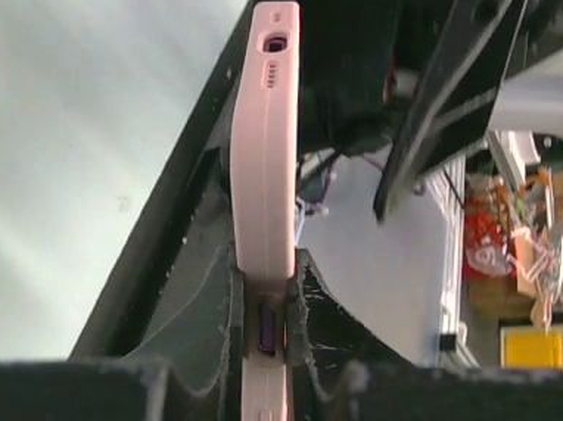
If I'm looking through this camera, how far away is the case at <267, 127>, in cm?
about 10.4 centimeters
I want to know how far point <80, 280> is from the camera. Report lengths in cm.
about 34.5 centimeters
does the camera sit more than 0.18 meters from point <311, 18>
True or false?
true
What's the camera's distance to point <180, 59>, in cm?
about 46.0 centimeters
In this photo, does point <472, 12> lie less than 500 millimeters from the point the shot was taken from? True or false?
true
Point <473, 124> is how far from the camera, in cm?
about 24.0 centimeters
